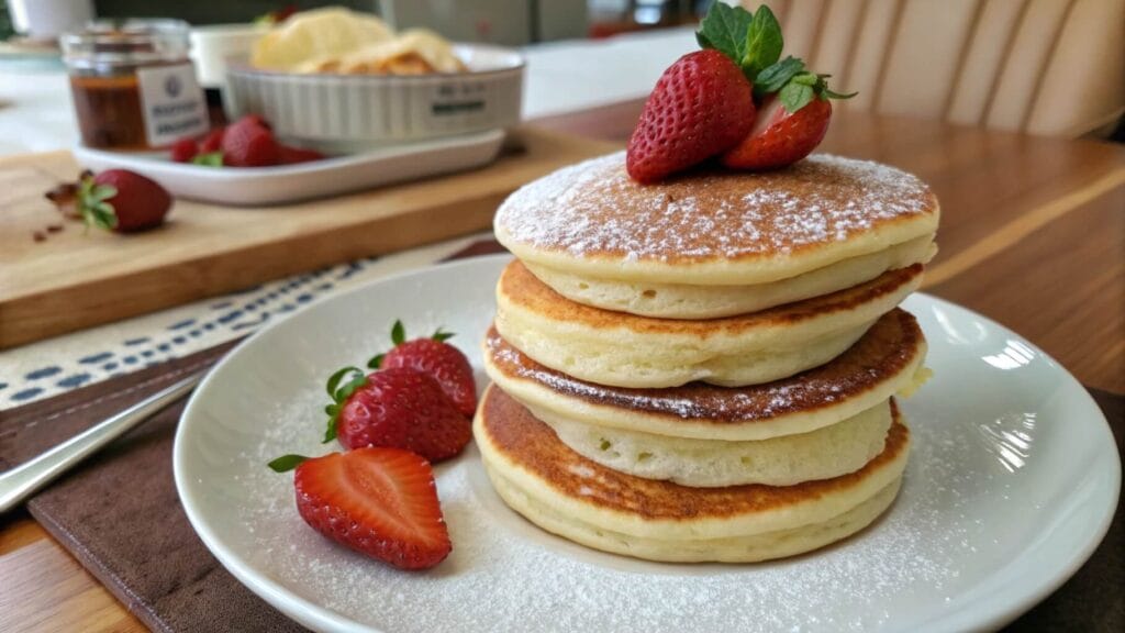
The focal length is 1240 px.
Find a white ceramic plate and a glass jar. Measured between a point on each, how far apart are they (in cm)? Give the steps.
White ceramic plate: pixel (512, 575), depth ≈ 30.7 cm
Glass jar: pixel (134, 84), depth ≈ 59.4 cm
Offset in the image plane ≈ 26.1 cm
Depth offset = 59.4 − 30.7 = 28.7 cm
Total distance = √(offset in the image plane² + depth offset²) = √(26.1² + 28.7²) = 38.8 cm
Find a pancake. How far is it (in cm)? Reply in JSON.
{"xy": [724, 406], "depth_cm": 31.9}
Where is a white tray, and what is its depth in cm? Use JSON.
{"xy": [302, 174], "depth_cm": 54.1}
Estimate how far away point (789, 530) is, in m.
0.32
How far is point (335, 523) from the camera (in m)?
0.31
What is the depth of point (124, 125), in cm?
59.7
